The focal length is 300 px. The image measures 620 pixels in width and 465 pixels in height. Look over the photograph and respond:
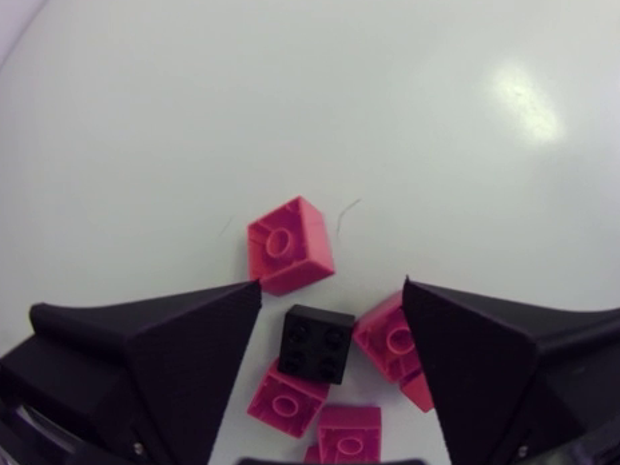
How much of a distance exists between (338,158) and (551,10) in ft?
0.644

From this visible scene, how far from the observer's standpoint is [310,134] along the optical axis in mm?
151

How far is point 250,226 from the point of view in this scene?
142 mm

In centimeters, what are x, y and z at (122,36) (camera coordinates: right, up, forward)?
(-16.7, 16.2, 18.3)

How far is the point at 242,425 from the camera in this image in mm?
160

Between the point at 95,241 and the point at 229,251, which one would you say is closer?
the point at 229,251

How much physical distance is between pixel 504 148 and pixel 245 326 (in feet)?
0.490

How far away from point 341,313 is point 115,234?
0.512ft

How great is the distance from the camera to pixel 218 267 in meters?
0.161

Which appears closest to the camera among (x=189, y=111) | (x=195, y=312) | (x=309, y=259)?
(x=195, y=312)

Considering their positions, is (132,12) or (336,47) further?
(132,12)

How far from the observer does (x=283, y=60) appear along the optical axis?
15.4cm

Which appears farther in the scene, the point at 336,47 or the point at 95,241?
the point at 95,241

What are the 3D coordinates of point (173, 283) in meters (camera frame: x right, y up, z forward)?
(-0.082, -0.032, 0.168)

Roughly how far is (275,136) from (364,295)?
9.3cm

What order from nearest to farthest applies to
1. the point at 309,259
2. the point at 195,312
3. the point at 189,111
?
1. the point at 195,312
2. the point at 309,259
3. the point at 189,111

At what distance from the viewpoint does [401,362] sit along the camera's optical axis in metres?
0.121

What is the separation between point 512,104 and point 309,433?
0.221 meters

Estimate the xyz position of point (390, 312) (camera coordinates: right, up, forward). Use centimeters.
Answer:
(3.4, -3.4, 12.4)

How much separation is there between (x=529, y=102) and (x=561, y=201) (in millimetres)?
59

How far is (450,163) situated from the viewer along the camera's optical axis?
137 millimetres

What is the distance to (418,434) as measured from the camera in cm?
14.0

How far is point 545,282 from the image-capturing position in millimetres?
126
